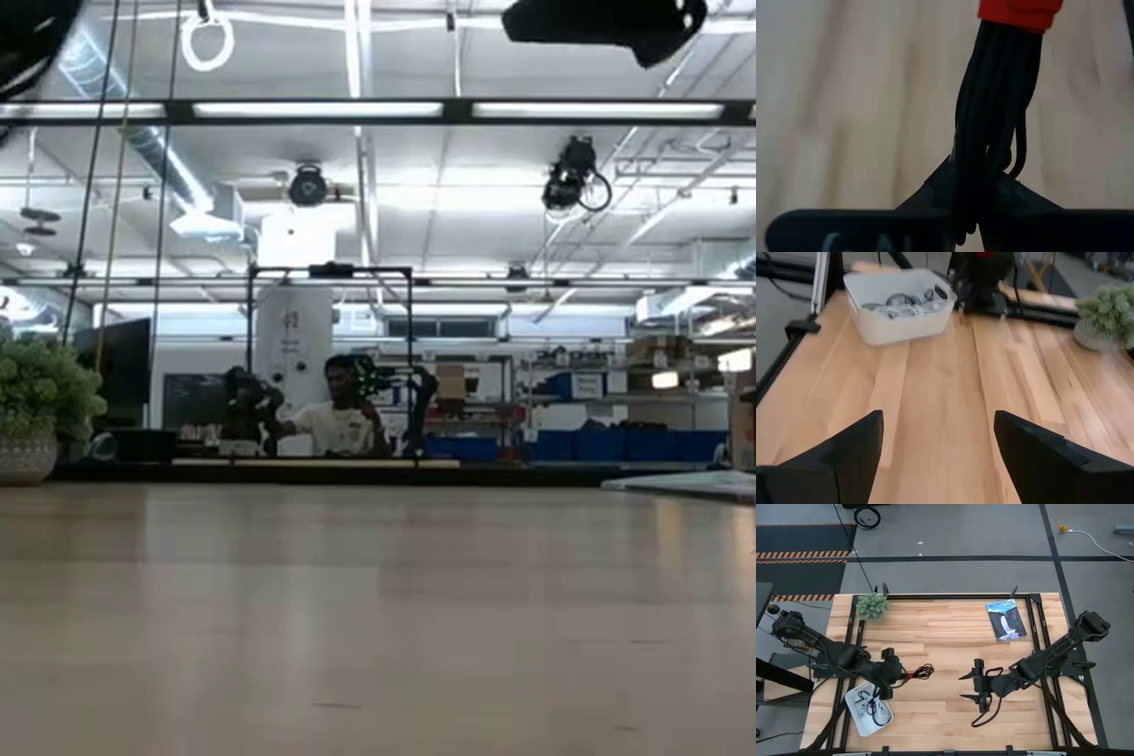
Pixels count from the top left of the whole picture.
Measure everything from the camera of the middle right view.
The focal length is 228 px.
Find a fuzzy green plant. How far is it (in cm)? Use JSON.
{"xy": [1115, 311], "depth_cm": 44.5}
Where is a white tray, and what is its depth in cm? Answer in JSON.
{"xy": [898, 325], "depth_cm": 40.6}
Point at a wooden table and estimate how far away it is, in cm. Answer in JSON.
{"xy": [929, 378], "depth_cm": 39.8}
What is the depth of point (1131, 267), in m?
3.341
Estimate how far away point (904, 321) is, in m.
0.406
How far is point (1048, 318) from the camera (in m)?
0.576
